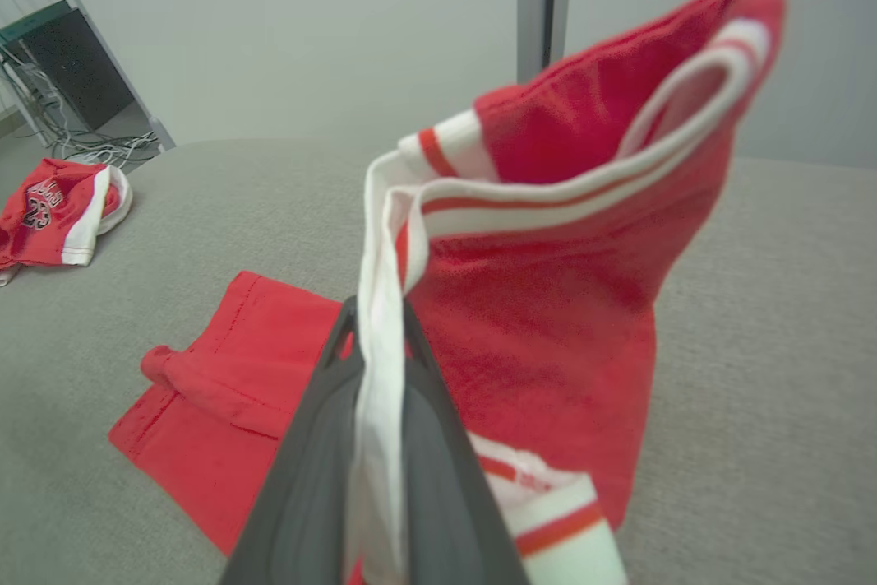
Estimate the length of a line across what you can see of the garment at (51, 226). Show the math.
True span ≈ 15.1 cm
Endpoints: (7, 282), (100, 165)
Apparent span = sqrt((100 - 7)^2 + (282 - 165)^2) = 149 px
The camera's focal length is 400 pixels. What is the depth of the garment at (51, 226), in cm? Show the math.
Depth = focal length * true span / apparent span = 400 * 15.1 / 149 = 40.5 cm
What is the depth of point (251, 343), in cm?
25.8
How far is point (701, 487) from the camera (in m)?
0.158
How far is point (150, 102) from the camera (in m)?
1.031
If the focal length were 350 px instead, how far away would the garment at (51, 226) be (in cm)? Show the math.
Depth = focal length * true span / apparent span = 350 * 15.1 / 149 = 35.5 cm
